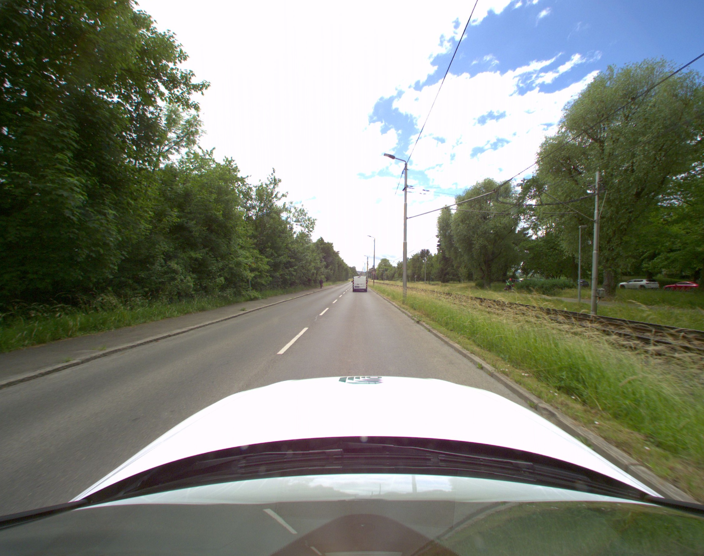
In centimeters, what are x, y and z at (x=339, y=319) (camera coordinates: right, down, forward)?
(-65, 161, 1004)

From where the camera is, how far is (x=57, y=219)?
6209mm

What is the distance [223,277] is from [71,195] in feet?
35.7

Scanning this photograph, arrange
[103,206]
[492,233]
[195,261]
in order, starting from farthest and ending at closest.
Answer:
[492,233]
[195,261]
[103,206]

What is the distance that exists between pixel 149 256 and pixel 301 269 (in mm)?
19155

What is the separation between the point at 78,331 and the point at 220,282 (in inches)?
277

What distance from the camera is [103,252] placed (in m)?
7.77

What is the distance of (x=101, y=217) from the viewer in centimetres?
678

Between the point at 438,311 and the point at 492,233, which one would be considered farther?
the point at 492,233

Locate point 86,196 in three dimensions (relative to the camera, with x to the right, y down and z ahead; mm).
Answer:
(-6238, -1823, 6084)

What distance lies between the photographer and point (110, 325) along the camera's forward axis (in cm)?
757

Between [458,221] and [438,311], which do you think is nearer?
[438,311]

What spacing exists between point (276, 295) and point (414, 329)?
17.4 metres

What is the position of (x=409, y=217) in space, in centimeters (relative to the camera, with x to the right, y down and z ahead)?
(313, -347, 1575)

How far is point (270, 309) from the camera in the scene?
547 inches

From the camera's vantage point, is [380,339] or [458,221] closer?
[380,339]

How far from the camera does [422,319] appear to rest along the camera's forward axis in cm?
894

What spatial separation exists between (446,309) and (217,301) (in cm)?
1143

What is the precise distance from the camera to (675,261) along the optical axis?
885 inches

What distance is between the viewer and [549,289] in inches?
1123

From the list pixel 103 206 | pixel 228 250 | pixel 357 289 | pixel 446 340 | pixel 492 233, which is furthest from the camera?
pixel 492 233

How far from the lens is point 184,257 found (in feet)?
38.6

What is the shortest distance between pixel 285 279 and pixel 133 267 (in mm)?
16498
